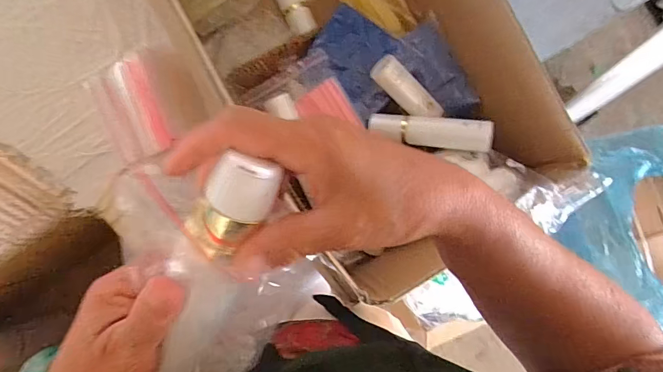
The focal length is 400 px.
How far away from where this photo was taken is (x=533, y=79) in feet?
1.667

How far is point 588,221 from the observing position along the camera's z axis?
75.2 centimetres

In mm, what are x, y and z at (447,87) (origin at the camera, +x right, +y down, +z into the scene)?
(177, -151, 609)

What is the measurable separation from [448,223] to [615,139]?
0.811m

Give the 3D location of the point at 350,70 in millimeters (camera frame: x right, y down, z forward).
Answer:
(28, -172, 591)

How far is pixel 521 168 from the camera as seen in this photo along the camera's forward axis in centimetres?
51.9

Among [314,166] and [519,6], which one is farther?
[519,6]

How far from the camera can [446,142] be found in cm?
54.8

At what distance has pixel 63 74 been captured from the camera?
0.606 metres

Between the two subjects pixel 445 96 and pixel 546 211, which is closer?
pixel 546 211

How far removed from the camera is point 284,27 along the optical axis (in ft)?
2.059

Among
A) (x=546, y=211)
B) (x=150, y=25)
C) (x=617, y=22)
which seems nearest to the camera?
(x=546, y=211)

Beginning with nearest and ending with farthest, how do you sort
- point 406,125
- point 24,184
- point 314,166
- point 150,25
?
1. point 314,166
2. point 24,184
3. point 406,125
4. point 150,25

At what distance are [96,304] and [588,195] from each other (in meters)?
0.484

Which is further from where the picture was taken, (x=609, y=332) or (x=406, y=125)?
(x=406, y=125)

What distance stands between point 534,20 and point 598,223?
1.285 ft

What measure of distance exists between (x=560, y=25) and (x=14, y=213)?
30.35 inches

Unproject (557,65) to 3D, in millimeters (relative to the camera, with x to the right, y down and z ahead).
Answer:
(871, -466, 1531)

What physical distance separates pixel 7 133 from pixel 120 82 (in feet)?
0.580

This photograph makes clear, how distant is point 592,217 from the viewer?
751mm

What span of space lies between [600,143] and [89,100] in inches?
37.27

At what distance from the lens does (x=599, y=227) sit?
748 mm

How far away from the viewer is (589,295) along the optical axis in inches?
9.31
